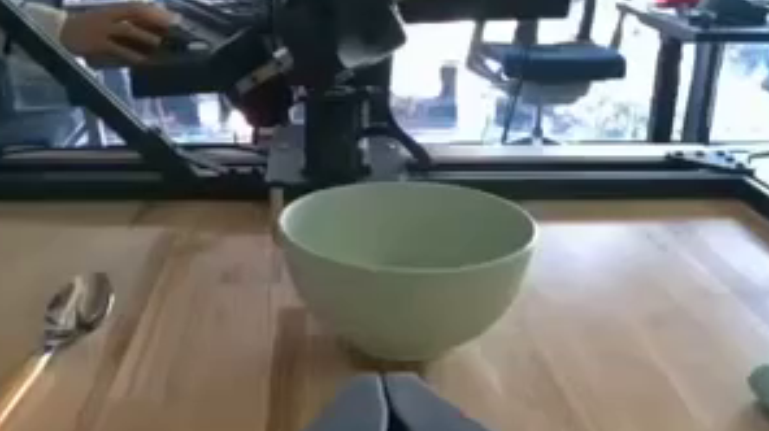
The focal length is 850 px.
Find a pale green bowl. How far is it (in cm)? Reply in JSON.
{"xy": [406, 250], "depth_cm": 55.4}
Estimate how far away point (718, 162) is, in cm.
82.1
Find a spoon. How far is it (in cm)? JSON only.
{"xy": [81, 302], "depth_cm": 57.3}
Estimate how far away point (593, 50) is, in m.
3.364
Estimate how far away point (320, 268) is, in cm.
46.0
